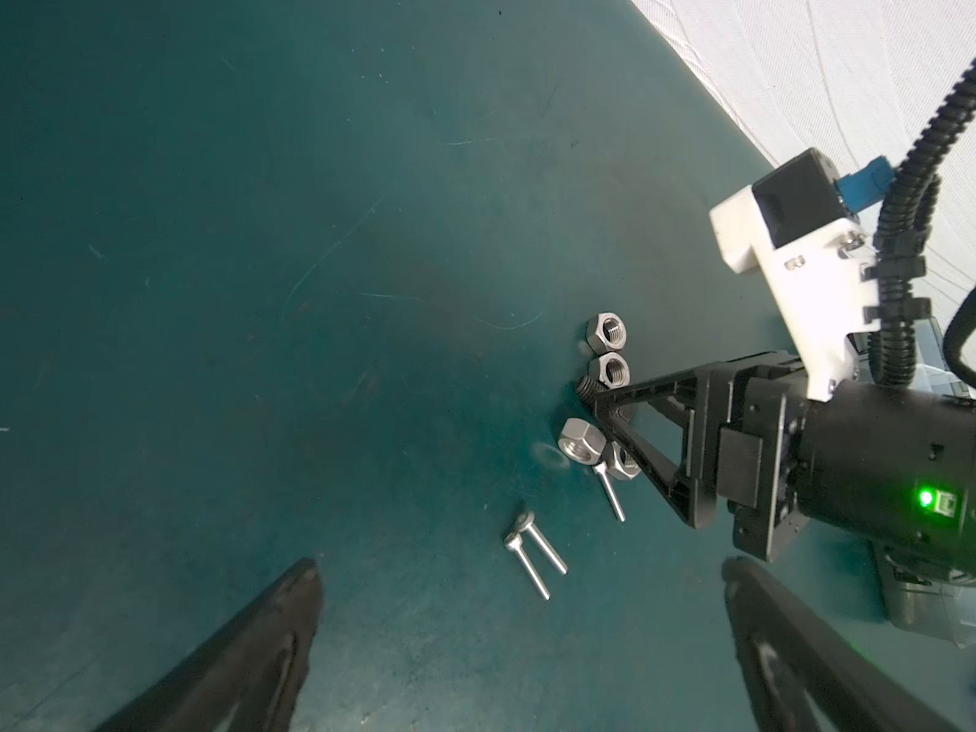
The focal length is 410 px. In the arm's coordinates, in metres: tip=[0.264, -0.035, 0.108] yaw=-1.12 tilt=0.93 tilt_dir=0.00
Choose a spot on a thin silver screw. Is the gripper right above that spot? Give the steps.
Thin silver screw: at (526, 522)
Going straight down, the gripper lands at: (399, 553)
Error right in the picture ≈ 0.062 m
Error up in the picture ≈ 0.010 m
Picture right, in the arm's axes = (cos(yaw), sin(yaw)) = (cos(-1.12), sin(-1.12)) = (0.436, -0.900)
Picture up, in the arm's axes = (-sin(yaw), cos(yaw)) = (0.900, 0.436)
Move = error right × picture right + error up × picture up = 0.062 × (0.436, -0.900) + 0.010 × (0.900, 0.436) = (0.036, -0.051) m
Target = tip + move = (0.264, -0.035) + (0.036, -0.051) = (0.300, -0.086) m
Distance to move = √(0.036² + (-0.051)²) = 0.062 m
Lined up (within 0.02 m)? 0.062 ≥ 0.02, so no
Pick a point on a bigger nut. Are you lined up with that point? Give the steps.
Bigger nut: at (607, 367)
Going straight down, the gripper lands at: (399, 553)
Error right in the picture ≈ 0.115 m
Error up in the picture ≈ 0.092 m
Picture right, in the arm's axes = (cos(yaw), sin(yaw)) = (cos(-1.12), sin(-1.12)) = (0.436, -0.900)
Picture up, in the arm's axes = (-sin(yaw), cos(yaw)) = (0.900, 0.436)
Move = error right × picture right + error up × picture up = 0.115 × (0.436, -0.900) + 0.092 × (0.900, 0.436) = (0.133, -0.063) m
Target = tip + move = (0.264, -0.035) + (0.133, -0.063) = (0.397, -0.098) m
Distance to move = √(0.133² + (-0.063)²) = 0.147 m
Lined up (within 0.02 m)? 0.147 ≥ 0.02, so no
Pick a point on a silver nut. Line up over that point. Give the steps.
Silver nut: at (583, 440)
Going straight down, the gripper lands at: (399, 553)
Error right in the picture ≈ 0.085 m
Error up in the picture ≈ 0.048 m
Picture right, in the arm's axes = (cos(yaw), sin(yaw)) = (cos(-1.12), sin(-1.12)) = (0.436, -0.900)
Picture up, in the arm's axes = (-sin(yaw), cos(yaw)) = (0.900, 0.436)
Move = error right × picture right + error up × picture up = 0.085 × (0.436, -0.900) + 0.048 × (0.900, 0.436) = (0.080, -0.056) m
Target = tip + move = (0.264, -0.035) + (0.080, -0.056) = (0.344, -0.091) m
Distance to move = √(0.080² + (-0.056)²) = 0.098 m
Already lined up (within 0.02 m)? 0.098 ≥ 0.02, so no
